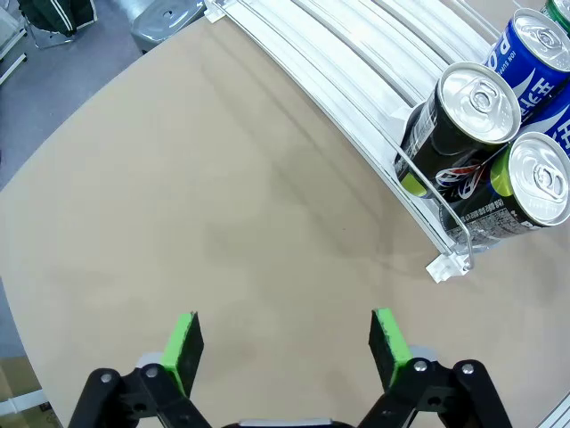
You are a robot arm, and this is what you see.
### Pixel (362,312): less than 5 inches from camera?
Nope.

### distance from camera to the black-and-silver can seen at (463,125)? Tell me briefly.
5.5 inches, roughly.

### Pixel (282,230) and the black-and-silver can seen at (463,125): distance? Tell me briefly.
Just about 6.6 inches.

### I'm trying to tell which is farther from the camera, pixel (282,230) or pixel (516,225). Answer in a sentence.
Pixel (282,230) is further away.

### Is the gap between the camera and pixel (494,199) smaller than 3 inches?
Nope.

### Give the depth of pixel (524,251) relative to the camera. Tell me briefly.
Around 9.4 inches.

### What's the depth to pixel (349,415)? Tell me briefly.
Depth: 9.2 inches.

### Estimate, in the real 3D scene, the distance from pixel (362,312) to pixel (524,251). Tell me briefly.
6.5 inches

